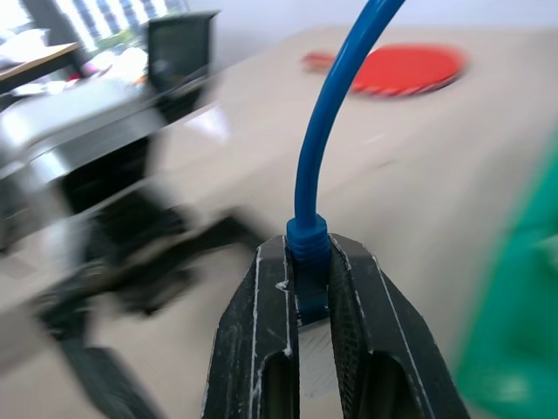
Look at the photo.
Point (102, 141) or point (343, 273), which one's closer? point (343, 273)
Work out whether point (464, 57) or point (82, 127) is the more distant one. point (464, 57)
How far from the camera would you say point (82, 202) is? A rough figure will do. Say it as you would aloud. thirteen centimetres
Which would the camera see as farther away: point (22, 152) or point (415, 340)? point (22, 152)
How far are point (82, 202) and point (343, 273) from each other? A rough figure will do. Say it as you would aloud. eleven centimetres
